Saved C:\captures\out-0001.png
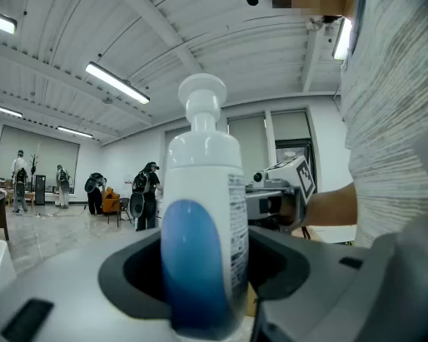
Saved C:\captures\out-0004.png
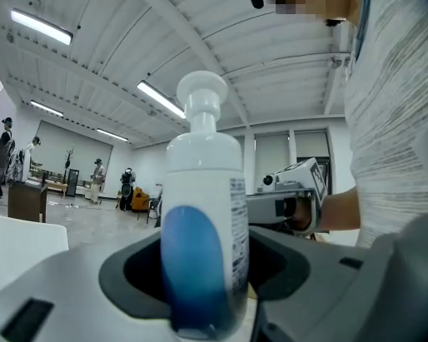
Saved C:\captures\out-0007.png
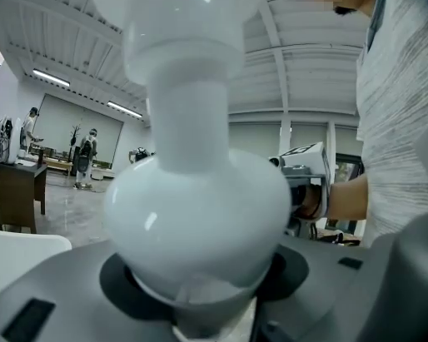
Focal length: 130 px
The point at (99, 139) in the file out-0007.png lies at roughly 12.3 ft from the camera.
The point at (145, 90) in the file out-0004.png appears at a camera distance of 5.5 ft.
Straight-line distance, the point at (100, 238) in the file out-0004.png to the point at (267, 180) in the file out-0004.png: 8.6 ft.
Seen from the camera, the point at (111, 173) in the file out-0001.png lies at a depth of 12.9 ft.
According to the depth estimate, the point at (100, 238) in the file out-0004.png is 4.9 ft from the camera.
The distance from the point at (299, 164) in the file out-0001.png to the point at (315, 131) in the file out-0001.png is 8.4 ft.
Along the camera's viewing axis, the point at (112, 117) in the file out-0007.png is 13.0 ft out.
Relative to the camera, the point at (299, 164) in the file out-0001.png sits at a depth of 0.6 ft.
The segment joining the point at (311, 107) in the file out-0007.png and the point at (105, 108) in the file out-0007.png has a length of 21.6 ft.
